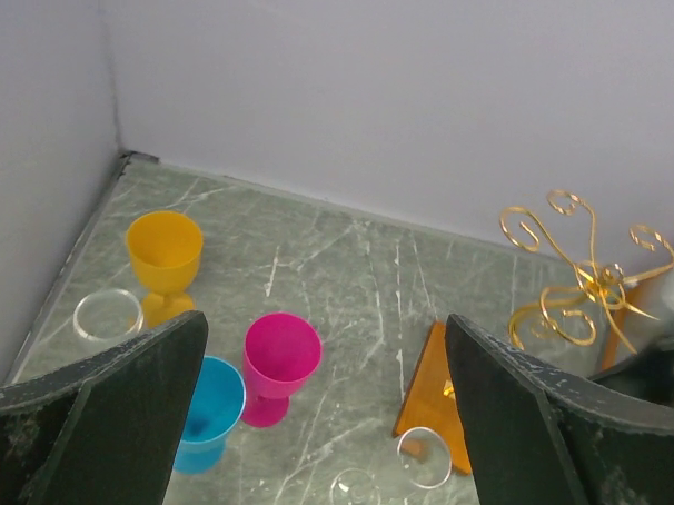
Is the yellow goblet beyond where the jaws end up after a 660 mm advance along their pointing direction?
Nope.

With respect to the gripper, is the yellow goblet located on the left or on the right?
left

